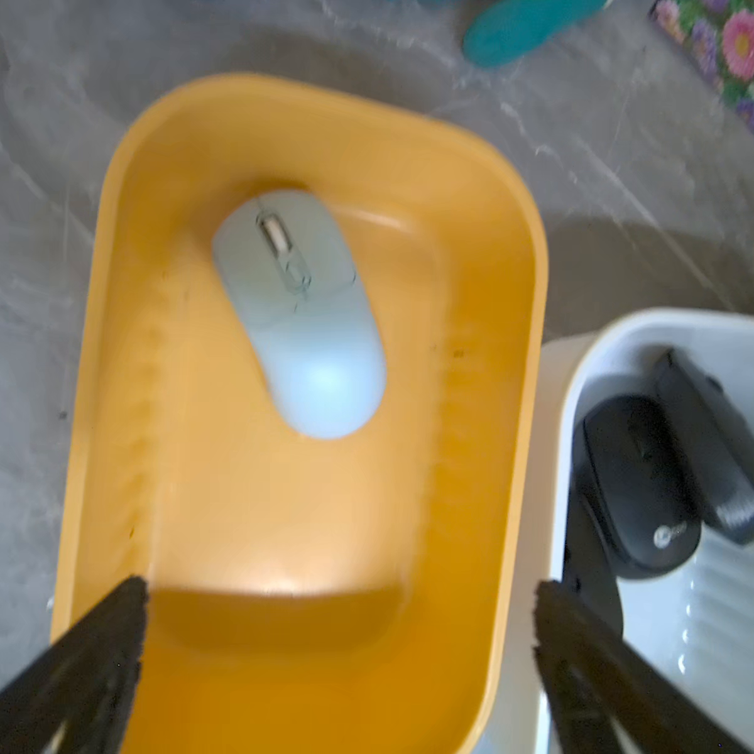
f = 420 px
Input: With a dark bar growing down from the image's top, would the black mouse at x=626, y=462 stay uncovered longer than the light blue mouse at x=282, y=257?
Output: yes
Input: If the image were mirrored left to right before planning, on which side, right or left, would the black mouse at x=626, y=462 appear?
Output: left
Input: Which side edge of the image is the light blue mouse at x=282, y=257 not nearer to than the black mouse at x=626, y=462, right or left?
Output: right
